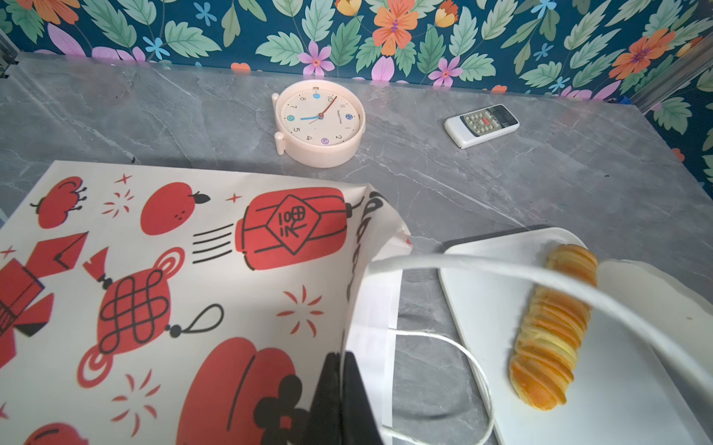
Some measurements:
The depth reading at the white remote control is 16 inches.
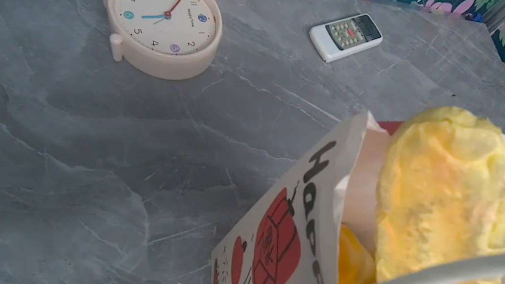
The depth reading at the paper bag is 6 inches.
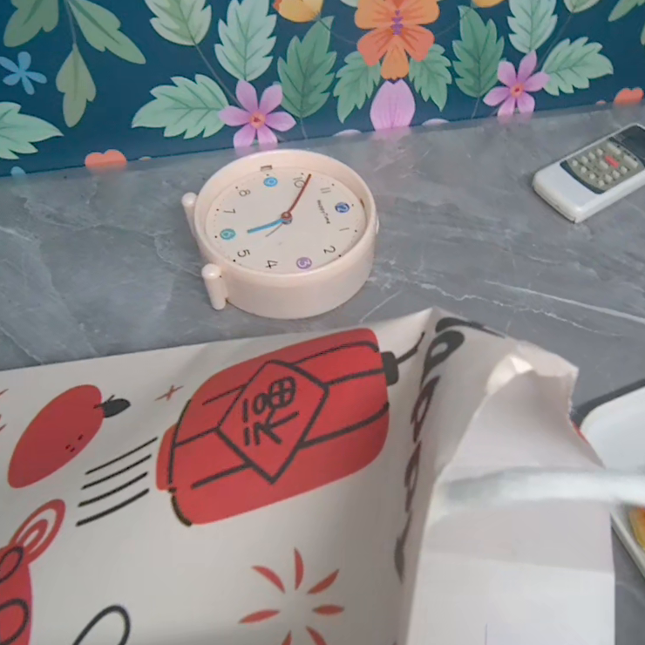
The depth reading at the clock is 16 inches.
